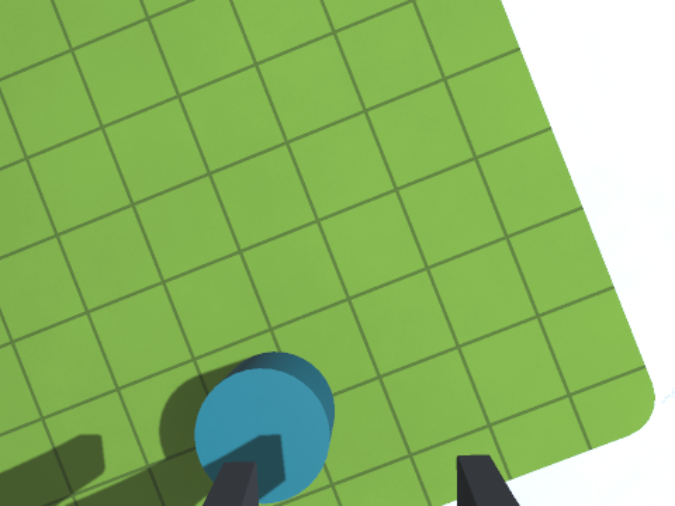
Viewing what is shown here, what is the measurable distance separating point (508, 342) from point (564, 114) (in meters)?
0.076

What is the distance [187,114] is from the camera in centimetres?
25.2

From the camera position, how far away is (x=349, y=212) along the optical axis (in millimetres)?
251

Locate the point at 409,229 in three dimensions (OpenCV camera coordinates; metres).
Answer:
(0.024, -0.008, 0.250)

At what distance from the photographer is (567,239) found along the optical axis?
248 millimetres

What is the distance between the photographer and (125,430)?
255 mm

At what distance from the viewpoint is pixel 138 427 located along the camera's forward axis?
0.255 metres

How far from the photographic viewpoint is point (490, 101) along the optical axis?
0.248m

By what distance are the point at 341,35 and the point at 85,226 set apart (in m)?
0.105

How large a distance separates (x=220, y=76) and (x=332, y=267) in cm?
7.3

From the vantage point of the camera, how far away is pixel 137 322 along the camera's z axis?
0.254 metres

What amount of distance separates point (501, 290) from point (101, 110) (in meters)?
0.144

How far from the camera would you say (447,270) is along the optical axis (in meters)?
0.250

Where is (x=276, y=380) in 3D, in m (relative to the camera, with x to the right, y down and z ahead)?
(-0.017, 0.036, 0.219)

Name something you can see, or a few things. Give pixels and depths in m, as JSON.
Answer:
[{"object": "cylinder", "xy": [269, 423], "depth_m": 0.220}]

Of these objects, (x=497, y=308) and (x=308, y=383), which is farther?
(x=497, y=308)

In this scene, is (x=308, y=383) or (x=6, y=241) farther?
(x=6, y=241)
